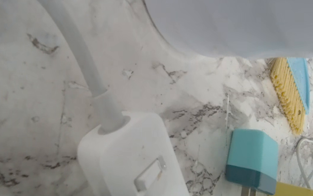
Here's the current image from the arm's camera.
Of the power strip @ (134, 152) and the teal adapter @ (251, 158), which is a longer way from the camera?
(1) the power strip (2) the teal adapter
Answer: 2
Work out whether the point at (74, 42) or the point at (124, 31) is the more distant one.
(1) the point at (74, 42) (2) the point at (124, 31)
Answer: 2
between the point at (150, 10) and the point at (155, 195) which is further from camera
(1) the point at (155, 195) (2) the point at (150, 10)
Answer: 2
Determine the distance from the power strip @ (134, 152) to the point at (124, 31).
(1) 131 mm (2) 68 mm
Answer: 2
